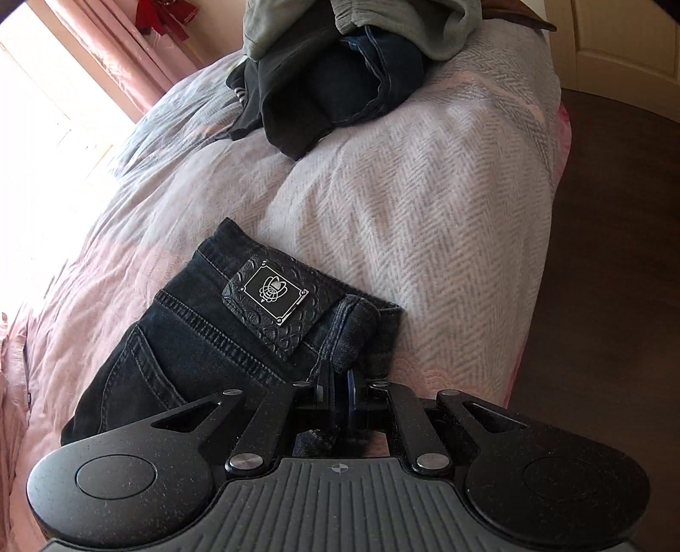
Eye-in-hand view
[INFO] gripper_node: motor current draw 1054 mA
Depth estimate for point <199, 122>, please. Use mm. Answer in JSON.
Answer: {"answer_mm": 596}
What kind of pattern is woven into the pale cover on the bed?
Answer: A herringbone zigzag
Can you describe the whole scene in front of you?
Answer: I'm looking down at a bed with a pale grey and pink cover, and a pair of dark jeans lies folded just beyond my black gripper. More clothes are heaped farther back on the bed. Bright light comes in from the left by a pink curtain, and a dark floor and part of a light-coloured door are on the right.
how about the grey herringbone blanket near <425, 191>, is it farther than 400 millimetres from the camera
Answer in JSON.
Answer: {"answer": false}
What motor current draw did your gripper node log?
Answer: 1054 mA
